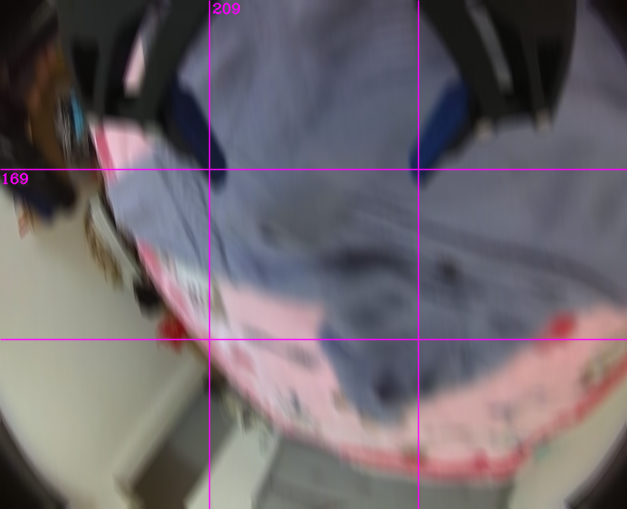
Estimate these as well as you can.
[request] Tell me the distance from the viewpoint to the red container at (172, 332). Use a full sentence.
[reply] Looking through the camera, the red container at (172, 332) is about 177.6 cm away.
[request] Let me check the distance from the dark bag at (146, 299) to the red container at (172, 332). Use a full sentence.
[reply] The real-world distance between the dark bag at (146, 299) and the red container at (172, 332) is approximately 48.1 cm.
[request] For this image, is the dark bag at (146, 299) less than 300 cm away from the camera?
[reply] yep
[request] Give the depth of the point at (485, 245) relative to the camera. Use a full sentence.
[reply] Seen from the camera, the point at (485, 245) lies at a depth of 15.9 cm.
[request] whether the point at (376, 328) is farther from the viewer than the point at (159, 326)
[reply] nope
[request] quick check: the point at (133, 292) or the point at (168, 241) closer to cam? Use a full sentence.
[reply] The point at (133, 292) and the point at (168, 241) differ in depth, and the closer of them is the point at (168, 241).
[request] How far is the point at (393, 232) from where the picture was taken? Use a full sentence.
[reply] The camera depth at the point at (393, 232) is 18.7 cm.
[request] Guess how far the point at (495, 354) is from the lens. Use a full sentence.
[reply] Relative to the camera, the point at (495, 354) sits at a depth of 17.6 cm.
